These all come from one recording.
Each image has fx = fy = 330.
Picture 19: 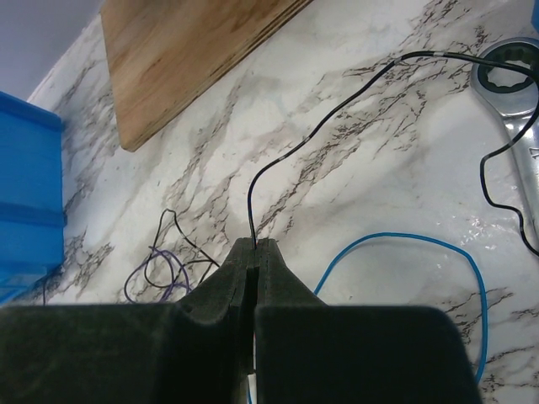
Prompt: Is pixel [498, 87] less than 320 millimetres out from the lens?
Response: yes

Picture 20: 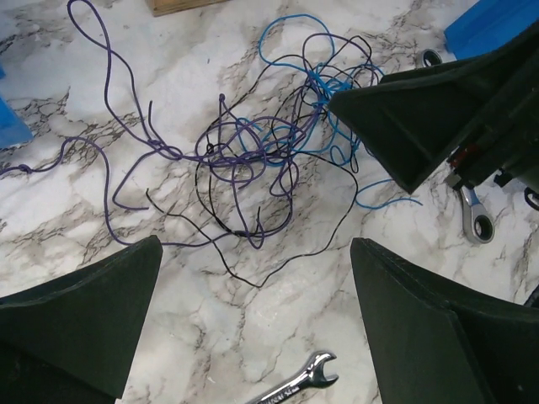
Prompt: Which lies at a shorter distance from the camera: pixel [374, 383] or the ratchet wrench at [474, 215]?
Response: pixel [374, 383]

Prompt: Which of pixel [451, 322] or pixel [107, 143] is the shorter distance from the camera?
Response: pixel [451, 322]

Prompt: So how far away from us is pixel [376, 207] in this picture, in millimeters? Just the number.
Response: 331

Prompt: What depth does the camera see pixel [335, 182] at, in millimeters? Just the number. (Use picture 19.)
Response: 205

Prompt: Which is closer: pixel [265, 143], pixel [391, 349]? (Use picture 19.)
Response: pixel [391, 349]

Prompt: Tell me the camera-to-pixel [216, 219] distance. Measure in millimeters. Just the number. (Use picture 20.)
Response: 267

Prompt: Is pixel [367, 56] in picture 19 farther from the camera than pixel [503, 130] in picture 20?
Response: yes

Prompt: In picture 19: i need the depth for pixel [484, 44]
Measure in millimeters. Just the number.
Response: 174

